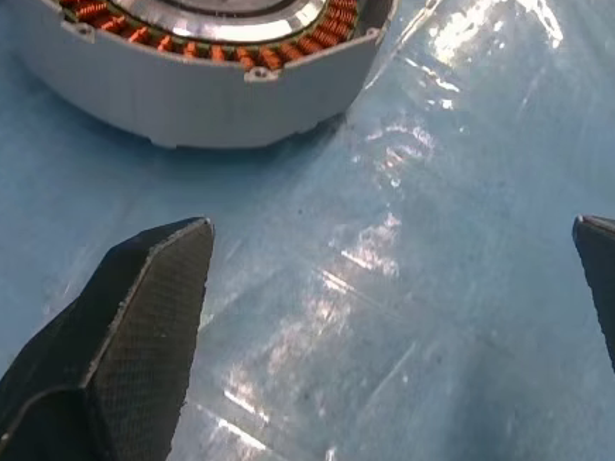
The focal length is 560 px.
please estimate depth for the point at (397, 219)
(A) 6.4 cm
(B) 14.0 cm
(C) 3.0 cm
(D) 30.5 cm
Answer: (B)
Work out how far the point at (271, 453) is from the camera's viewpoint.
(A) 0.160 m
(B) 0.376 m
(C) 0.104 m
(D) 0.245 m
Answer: (C)
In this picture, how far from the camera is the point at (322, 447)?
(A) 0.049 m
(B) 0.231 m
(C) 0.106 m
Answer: (C)
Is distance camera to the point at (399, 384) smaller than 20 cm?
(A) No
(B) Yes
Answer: (B)
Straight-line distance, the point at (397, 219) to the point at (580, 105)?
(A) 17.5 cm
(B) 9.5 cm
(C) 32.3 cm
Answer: (B)
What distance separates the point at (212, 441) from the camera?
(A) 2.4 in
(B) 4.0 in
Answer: (B)
